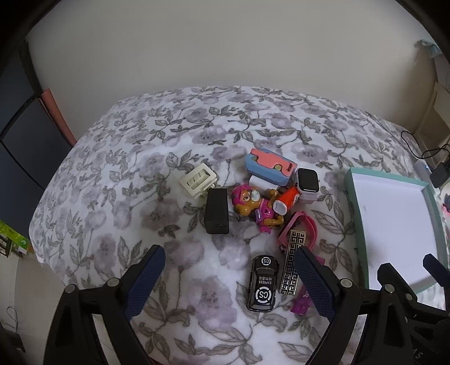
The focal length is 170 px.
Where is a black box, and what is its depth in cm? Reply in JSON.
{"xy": [216, 212], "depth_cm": 21.3}
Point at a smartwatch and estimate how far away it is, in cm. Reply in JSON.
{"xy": [306, 179], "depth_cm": 22.0}
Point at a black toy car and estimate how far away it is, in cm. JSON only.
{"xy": [264, 266], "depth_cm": 19.2}
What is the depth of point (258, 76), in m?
0.45
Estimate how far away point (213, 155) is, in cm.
31.9
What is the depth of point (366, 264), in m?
0.16
